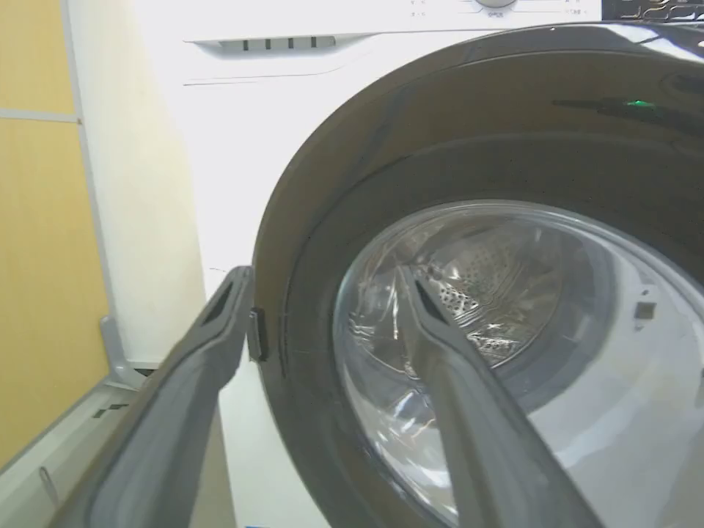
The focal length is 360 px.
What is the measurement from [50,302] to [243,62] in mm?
817

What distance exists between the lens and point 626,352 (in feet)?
1.429

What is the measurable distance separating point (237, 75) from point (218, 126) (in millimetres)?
52

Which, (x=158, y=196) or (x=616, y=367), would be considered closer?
(x=616, y=367)

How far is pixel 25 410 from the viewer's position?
2.413 feet

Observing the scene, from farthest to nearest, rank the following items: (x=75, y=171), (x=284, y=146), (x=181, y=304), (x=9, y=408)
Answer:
(x=181, y=304), (x=75, y=171), (x=9, y=408), (x=284, y=146)

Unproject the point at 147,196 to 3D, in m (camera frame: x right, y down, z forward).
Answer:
(-0.559, -0.182, 0.936)

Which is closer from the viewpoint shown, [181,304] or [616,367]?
[616,367]

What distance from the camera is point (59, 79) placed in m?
0.789

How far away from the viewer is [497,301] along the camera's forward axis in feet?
1.492

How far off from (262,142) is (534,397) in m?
0.442

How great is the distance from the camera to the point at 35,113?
0.731 m

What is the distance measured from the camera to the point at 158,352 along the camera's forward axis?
3.498 ft

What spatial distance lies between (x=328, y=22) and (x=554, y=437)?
547mm

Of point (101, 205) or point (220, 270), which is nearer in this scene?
point (220, 270)

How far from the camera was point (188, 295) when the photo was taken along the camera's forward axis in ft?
3.342

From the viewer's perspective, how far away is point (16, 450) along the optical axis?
71.5 centimetres

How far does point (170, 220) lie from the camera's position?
0.955m

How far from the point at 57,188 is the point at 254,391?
0.774 m

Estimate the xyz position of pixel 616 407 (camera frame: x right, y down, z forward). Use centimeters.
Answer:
(32.8, 17.8, 45.5)

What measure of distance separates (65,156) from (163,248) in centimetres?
32.2

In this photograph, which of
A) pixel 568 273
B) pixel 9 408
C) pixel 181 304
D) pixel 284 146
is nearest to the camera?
pixel 284 146

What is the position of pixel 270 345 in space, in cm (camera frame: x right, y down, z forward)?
(-8.8, 8.9, 38.6)
